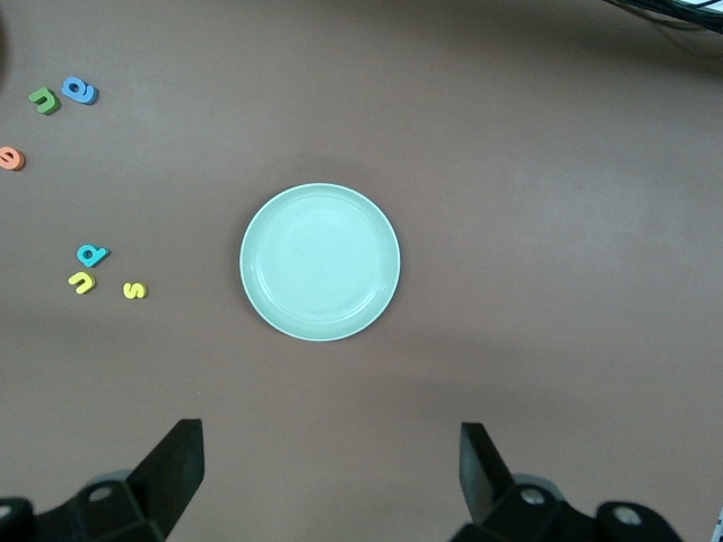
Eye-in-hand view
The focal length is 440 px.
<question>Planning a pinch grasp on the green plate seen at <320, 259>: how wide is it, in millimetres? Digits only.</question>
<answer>199</answer>
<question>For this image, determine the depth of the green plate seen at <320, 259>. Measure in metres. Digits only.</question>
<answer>0.56</answer>
